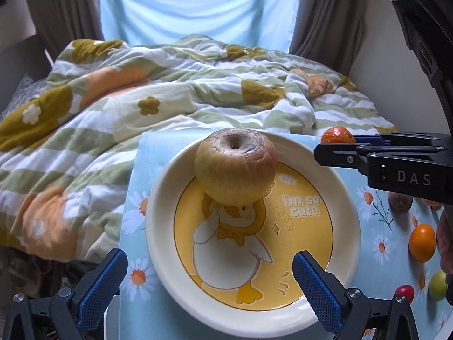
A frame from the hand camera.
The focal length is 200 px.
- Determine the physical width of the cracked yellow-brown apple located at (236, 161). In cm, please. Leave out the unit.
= 6.7
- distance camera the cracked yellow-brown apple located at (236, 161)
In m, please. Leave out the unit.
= 0.141
